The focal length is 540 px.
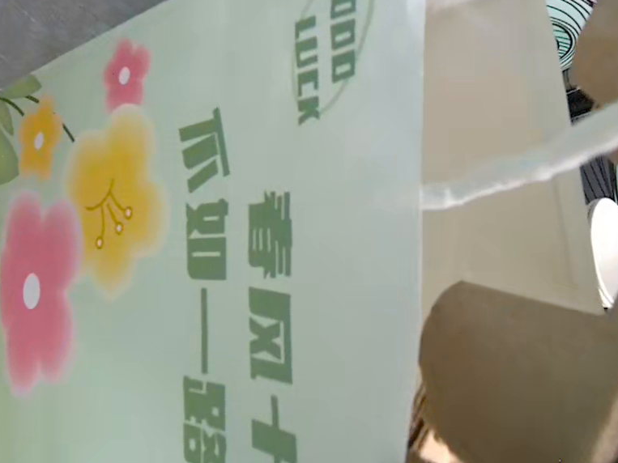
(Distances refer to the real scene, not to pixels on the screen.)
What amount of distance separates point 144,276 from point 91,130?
5.6 centimetres

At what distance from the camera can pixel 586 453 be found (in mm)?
79

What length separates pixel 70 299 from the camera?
0.627 feet

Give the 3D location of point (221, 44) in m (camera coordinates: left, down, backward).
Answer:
(0.021, -0.044, -0.138)

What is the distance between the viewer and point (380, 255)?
100 millimetres

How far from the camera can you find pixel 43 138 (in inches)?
8.39

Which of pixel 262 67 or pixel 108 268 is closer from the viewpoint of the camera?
pixel 262 67

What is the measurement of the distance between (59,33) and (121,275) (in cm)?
24.7

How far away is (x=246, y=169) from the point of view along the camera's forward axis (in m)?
0.129

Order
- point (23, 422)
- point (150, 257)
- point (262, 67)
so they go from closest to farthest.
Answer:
point (262, 67), point (150, 257), point (23, 422)

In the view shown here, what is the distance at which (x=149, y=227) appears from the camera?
158 millimetres

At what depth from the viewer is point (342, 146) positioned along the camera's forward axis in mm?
108

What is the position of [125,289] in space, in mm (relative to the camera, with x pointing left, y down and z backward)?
(51, 15, -166)

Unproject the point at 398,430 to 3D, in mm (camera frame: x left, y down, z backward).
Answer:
(-16, 32, -95)

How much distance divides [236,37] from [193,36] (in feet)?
0.065

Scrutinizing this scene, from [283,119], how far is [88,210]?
91 mm

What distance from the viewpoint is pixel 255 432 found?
0.122 m

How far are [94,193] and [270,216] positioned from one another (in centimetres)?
8.5

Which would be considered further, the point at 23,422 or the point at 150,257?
the point at 23,422

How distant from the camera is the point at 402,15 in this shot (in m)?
0.099

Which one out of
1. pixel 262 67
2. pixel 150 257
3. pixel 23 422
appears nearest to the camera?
pixel 262 67
